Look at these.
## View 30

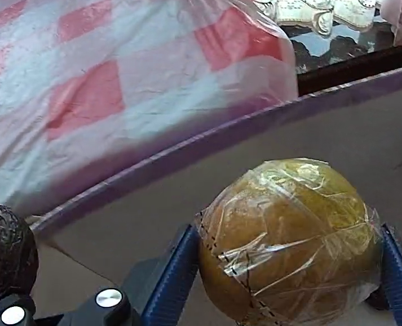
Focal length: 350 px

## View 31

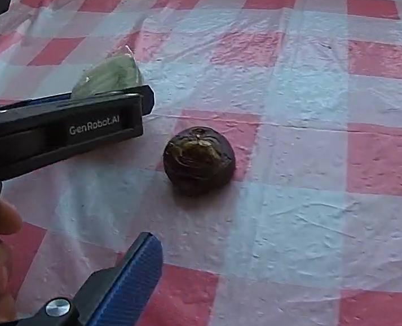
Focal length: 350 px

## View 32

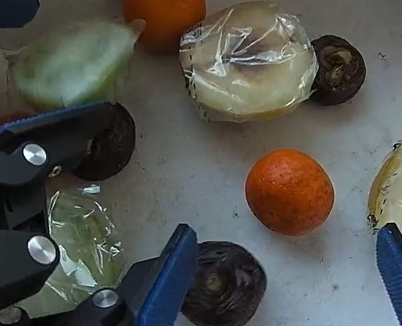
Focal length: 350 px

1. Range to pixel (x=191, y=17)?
About 0.165 m
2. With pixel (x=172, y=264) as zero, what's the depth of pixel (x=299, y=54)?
About 0.048 m
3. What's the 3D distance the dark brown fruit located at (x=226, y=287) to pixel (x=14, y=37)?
About 0.185 m
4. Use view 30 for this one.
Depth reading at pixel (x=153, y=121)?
About 0.193 m
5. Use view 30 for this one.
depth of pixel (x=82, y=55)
About 0.248 m
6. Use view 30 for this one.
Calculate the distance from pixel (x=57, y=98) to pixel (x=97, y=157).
About 0.070 m
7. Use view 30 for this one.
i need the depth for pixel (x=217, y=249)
About 0.103 m
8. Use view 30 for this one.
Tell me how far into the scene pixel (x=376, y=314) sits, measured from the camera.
About 0.202 m
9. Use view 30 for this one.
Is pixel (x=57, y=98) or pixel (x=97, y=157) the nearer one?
Pixel (x=97, y=157)
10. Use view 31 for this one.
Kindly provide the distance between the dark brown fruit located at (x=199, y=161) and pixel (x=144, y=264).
About 0.085 m
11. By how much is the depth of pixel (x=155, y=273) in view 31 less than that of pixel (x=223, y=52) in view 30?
0.098 m
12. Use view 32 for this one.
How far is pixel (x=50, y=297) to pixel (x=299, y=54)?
About 0.149 m
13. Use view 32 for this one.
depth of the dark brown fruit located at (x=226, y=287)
About 0.132 m
